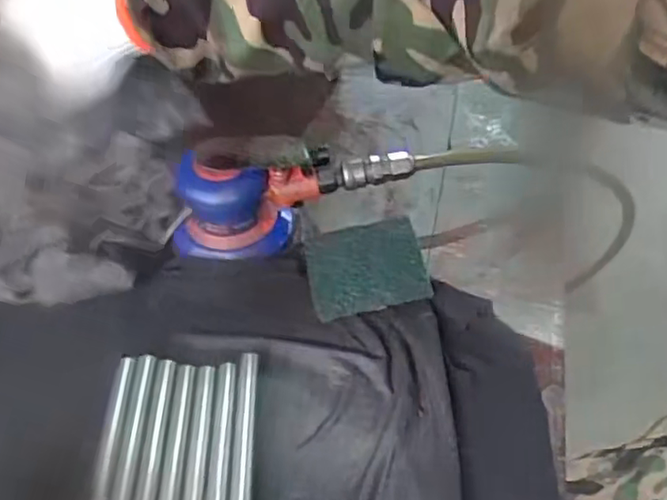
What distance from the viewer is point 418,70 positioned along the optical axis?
0.36m

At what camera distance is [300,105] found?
57.8 centimetres

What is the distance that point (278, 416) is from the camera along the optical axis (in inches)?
16.05

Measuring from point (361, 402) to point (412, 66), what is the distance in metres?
0.22

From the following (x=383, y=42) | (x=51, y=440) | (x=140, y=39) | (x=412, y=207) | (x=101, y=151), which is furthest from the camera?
(x=412, y=207)

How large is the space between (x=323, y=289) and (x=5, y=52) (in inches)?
10.89

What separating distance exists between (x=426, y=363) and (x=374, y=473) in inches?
3.18

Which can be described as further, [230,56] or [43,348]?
[43,348]

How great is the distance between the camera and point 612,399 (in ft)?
3.86

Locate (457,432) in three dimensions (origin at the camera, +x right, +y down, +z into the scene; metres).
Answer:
(0.079, 0.116, 0.388)

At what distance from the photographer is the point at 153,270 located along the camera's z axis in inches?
18.62

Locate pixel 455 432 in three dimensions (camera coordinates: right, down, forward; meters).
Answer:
(0.078, 0.116, 0.388)

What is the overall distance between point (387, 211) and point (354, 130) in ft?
0.38

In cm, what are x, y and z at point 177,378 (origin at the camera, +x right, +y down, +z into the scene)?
(-10.7, 8.8, 41.7)

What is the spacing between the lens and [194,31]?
14.46 inches

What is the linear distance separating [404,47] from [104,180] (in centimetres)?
26.0

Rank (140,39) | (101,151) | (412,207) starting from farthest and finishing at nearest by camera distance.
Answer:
(412,207)
(101,151)
(140,39)

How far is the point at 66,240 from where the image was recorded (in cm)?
45.6

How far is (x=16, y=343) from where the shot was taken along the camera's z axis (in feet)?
1.44

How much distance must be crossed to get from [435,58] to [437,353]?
19.5cm

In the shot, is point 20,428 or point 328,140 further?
point 328,140

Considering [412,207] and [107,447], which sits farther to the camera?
[412,207]

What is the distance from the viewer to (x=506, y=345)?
1.412ft
